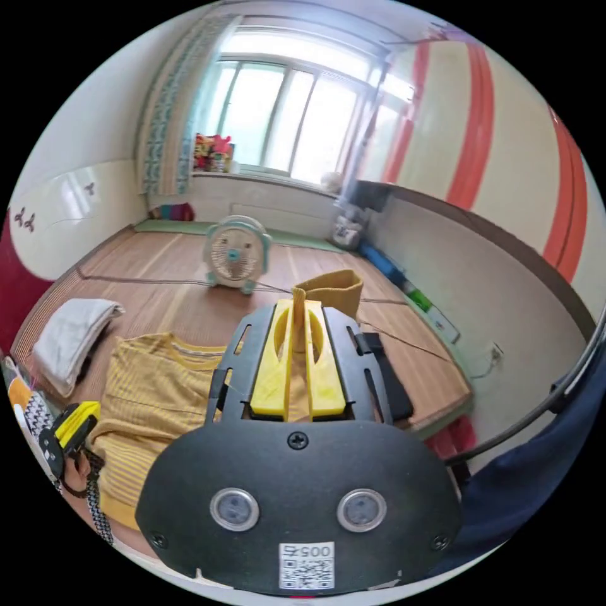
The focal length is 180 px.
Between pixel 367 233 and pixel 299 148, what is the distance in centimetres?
125.8

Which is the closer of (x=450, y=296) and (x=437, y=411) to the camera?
(x=437, y=411)

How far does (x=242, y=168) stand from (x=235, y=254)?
143.1 cm

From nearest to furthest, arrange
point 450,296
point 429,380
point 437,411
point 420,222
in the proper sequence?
1. point 437,411
2. point 429,380
3. point 450,296
4. point 420,222

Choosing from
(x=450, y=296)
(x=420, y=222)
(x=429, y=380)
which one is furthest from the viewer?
(x=420, y=222)

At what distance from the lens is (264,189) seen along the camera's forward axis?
4.799ft

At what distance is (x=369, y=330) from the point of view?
82.1 centimetres

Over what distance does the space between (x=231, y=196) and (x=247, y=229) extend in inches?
43.53

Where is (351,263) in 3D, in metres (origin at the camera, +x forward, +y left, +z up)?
(1.440, -0.385, 0.354)

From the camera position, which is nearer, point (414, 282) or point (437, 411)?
point (437, 411)

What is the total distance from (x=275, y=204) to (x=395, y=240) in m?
1.24

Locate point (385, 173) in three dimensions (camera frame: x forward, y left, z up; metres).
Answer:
(0.924, -0.537, 0.889)

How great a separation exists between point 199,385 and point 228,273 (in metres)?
0.52

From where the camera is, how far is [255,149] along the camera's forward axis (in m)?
1.39

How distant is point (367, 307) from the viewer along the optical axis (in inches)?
38.75

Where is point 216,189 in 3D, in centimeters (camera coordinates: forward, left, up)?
(134.9, 84.4, 110.0)

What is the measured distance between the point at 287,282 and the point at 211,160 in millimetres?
1535

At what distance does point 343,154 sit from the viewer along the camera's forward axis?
5.174 feet

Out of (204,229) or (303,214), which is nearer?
(204,229)

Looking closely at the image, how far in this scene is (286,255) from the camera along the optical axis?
1.28 meters

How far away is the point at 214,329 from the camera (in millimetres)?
619

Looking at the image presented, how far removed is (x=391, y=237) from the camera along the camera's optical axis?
160.8cm

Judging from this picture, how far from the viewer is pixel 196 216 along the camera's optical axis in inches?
56.62
